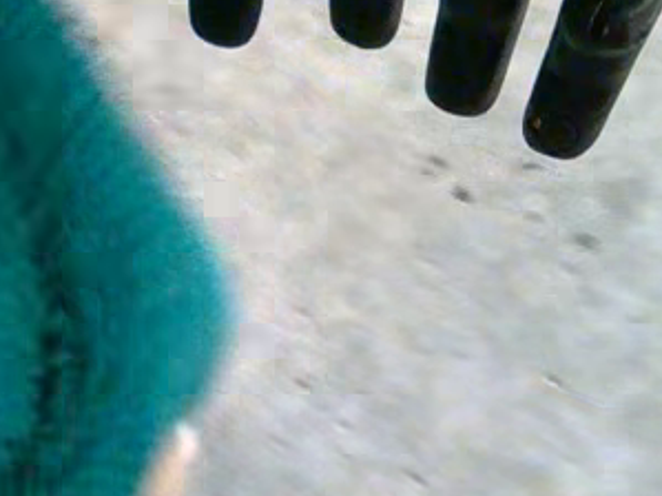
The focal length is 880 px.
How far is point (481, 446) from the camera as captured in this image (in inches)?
20.77

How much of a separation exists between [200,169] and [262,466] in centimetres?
18.5

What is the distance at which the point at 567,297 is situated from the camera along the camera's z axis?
524 mm

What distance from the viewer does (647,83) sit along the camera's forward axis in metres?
0.519

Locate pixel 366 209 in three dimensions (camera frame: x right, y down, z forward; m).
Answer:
(0.019, -0.022, 0.525)

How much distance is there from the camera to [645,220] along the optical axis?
0.522 metres

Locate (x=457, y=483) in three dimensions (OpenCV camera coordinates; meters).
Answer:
(0.075, 0.142, 0.529)

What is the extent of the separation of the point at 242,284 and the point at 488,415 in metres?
0.165

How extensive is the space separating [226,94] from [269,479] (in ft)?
0.769

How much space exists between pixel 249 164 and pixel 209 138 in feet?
0.094

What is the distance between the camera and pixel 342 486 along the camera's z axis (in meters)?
0.530

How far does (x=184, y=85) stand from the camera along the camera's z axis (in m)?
0.524

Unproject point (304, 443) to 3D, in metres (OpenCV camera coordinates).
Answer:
(-0.016, 0.120, 0.530)

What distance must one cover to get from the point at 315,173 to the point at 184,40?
0.360 feet

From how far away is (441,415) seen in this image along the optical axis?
1.730 feet

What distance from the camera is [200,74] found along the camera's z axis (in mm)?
524

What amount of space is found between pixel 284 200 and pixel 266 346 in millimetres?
88

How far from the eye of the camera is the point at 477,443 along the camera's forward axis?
52.8 cm
